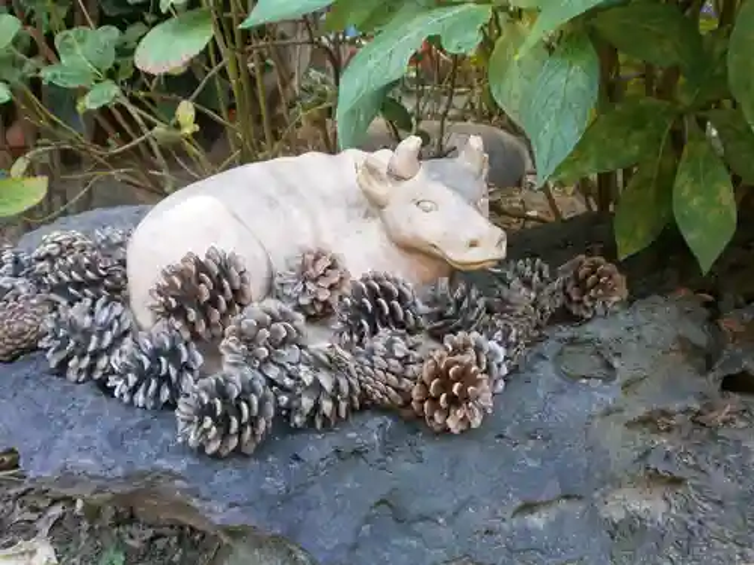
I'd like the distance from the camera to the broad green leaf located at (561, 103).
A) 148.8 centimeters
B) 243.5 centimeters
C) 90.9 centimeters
C
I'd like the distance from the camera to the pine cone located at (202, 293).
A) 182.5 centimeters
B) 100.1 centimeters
B
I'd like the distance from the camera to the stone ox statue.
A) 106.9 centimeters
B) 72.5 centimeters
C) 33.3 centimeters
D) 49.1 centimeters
A
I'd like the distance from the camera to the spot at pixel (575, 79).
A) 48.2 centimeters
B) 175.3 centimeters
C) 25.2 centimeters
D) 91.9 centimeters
D
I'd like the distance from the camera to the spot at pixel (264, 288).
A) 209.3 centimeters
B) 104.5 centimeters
B
